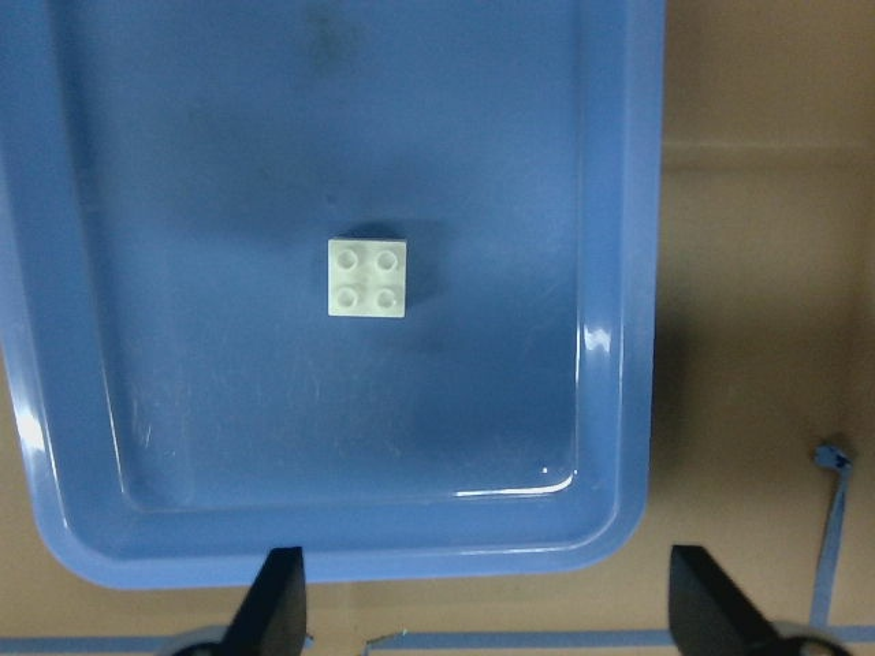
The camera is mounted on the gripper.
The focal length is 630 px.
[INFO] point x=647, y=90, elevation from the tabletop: 0.03 m
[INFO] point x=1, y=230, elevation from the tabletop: 0.03 m
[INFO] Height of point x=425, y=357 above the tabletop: 0.00 m
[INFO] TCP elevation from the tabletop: 0.14 m
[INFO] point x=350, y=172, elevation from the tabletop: 0.00 m
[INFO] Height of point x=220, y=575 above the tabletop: 0.03 m
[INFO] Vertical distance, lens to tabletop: 0.28 m
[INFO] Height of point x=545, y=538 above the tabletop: 0.03 m
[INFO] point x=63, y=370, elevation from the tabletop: 0.02 m
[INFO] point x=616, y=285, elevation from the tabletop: 0.03 m
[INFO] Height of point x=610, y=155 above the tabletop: 0.02 m
